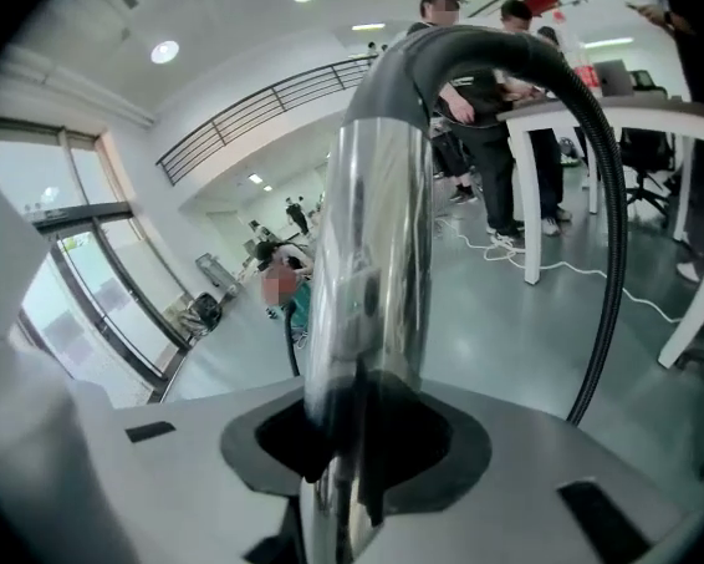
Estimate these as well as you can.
Check whether the distance from the camera to the point at [258, 252] is below 1 m. Answer yes or no.
Answer: no
Nearer to camera: the point at [491, 213], or the point at [187, 283]?
Answer: the point at [491, 213]
Find the distance between the point at [189, 279] and the camera. Roughly is fine.
Answer: 2.9 m
I'd like the distance from the camera to the point at [261, 306]. Roughly is fine.
Answer: 2.3 m
What's the camera's distance to the point at [253, 284]? Roughly is fine.
Answer: 3.7 m
I need to know if the point at [494, 338] is closer than 0.3 m to the camera. Answer yes or no.
Answer: no
